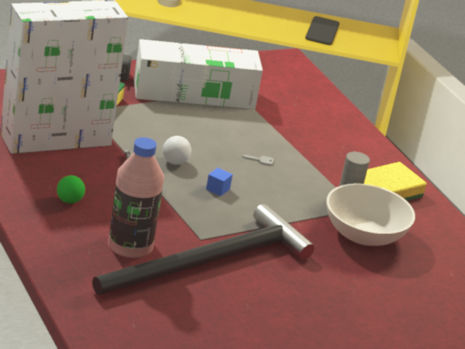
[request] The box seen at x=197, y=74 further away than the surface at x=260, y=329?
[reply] yep
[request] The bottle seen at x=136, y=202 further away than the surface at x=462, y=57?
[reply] nope
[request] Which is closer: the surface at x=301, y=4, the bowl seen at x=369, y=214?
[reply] the bowl seen at x=369, y=214
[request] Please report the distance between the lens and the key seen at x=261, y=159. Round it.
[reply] about 2.2 meters
